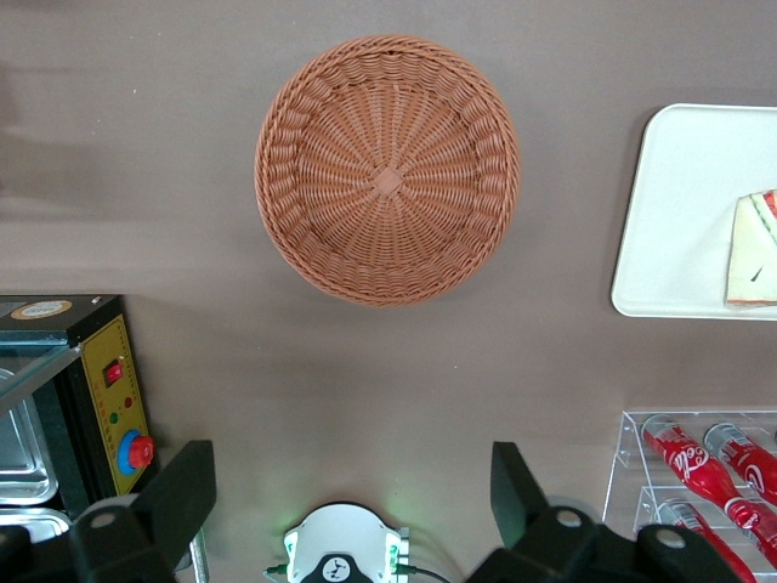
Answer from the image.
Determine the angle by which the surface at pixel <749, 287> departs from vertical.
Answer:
73 deg.
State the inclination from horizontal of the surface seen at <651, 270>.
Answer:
1 deg.
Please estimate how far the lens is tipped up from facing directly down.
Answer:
19 deg.
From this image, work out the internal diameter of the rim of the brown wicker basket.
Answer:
27.6 centimetres.
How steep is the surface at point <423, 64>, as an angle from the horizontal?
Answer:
61 deg.
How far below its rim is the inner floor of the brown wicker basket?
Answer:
4.3 centimetres.
